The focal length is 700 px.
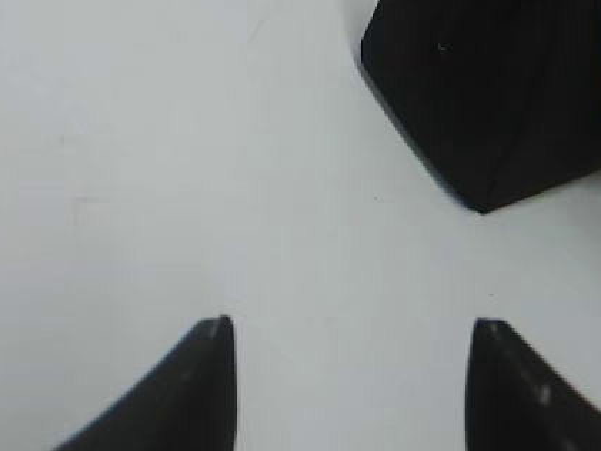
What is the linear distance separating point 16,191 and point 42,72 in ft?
0.31

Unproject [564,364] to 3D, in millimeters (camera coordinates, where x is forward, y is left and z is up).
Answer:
(354, -134, -70)

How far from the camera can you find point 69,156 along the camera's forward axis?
1.343 feet

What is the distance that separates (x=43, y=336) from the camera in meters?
0.34

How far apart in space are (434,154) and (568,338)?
0.422 feet

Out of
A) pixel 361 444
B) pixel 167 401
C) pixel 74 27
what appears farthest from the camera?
pixel 74 27

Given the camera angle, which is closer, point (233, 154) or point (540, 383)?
point (540, 383)

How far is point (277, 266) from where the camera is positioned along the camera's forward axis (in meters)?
0.38

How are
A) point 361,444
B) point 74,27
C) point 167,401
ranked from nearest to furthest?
point 167,401 → point 361,444 → point 74,27

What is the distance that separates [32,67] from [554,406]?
429 millimetres

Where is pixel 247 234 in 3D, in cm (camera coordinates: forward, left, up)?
(38.6, 2.9, -0.5)

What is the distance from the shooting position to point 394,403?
0.34 meters

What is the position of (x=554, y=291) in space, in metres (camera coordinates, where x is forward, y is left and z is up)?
(0.378, -0.138, -0.036)

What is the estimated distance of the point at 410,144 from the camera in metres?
0.43

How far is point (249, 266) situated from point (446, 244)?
11.0 centimetres

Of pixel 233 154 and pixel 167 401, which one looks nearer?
pixel 167 401

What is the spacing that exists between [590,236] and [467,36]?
13.9 cm

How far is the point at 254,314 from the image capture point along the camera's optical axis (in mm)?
359

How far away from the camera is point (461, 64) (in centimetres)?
37.3

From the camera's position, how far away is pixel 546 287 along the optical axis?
0.38 meters

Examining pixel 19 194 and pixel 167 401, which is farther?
pixel 19 194

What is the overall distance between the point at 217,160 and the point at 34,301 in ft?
0.41

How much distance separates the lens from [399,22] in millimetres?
408
